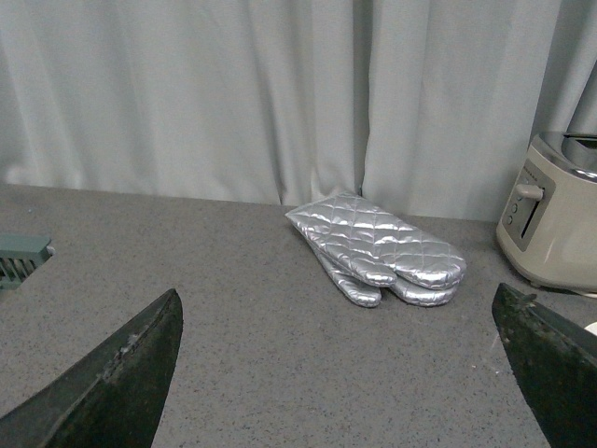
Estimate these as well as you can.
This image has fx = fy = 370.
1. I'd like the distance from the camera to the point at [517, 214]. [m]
Somewhere near 0.536 m.
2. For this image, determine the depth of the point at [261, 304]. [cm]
Approximately 49.0 cm.
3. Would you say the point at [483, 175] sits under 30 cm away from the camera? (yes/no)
no
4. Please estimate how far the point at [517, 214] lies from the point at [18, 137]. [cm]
It comes to 87.1 cm.
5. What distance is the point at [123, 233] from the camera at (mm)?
The point at [123, 233] sits about 618 mm away.
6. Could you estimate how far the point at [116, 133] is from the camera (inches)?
26.1 in from the camera.
